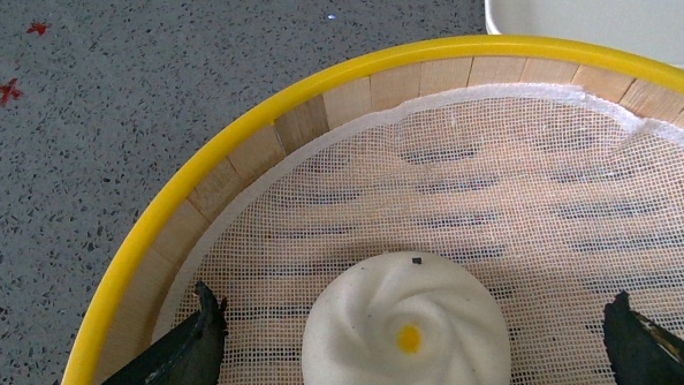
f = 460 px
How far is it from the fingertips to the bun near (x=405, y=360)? about 1.1cm
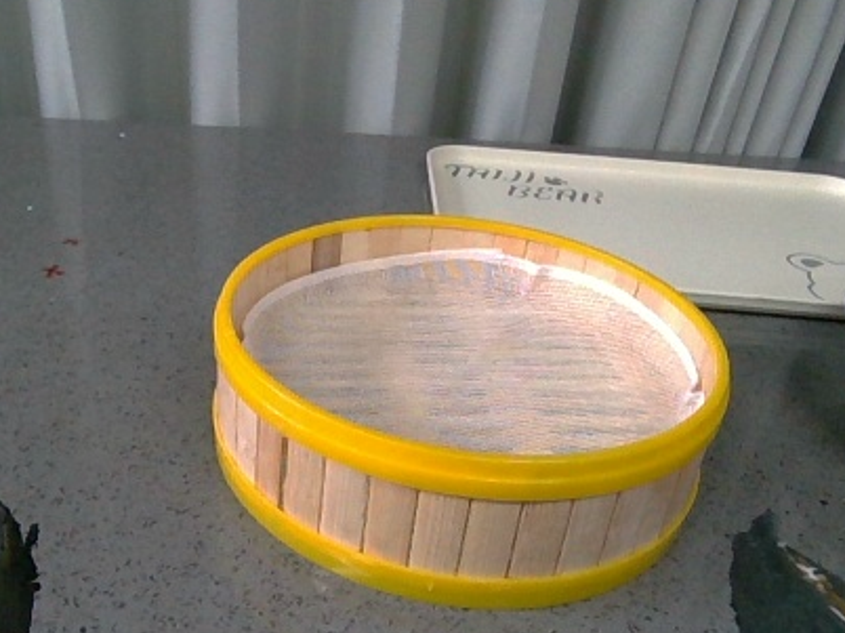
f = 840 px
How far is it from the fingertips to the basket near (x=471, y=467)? about 17.8cm
